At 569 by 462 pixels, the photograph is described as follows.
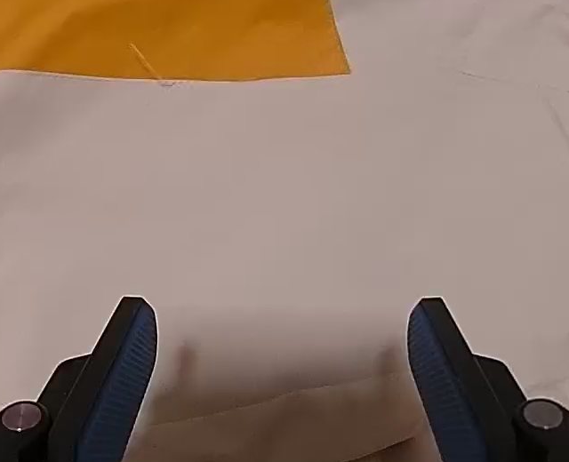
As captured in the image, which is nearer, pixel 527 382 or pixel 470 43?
pixel 527 382

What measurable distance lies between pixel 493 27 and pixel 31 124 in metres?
0.223

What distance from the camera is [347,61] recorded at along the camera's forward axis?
22.7 cm

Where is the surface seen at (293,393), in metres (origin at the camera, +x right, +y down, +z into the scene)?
(0.003, 0.056, 0.182)

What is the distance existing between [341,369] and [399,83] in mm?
124

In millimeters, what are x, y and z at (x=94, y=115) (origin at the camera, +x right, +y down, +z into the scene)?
(-76, -45, 205)

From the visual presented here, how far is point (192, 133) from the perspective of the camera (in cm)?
21.1

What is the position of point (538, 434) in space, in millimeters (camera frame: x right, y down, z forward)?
(39, 33, 75)

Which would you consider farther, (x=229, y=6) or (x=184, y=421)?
(x=229, y=6)

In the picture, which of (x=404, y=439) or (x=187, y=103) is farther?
(x=187, y=103)

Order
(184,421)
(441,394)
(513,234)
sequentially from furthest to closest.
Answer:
(513,234) > (184,421) > (441,394)

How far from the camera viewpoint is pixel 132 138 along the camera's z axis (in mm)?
207

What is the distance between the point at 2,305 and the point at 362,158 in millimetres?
150

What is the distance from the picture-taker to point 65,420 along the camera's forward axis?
0.264ft

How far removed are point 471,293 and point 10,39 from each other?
214 millimetres

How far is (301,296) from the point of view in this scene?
0.196 metres

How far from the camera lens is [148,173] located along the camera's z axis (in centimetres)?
20.4

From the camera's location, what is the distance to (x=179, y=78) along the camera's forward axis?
216 mm

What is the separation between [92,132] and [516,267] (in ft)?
0.585

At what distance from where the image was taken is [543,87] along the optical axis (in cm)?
24.4

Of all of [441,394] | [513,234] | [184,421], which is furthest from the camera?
[513,234]

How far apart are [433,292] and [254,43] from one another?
0.125m

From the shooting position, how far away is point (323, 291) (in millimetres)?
198
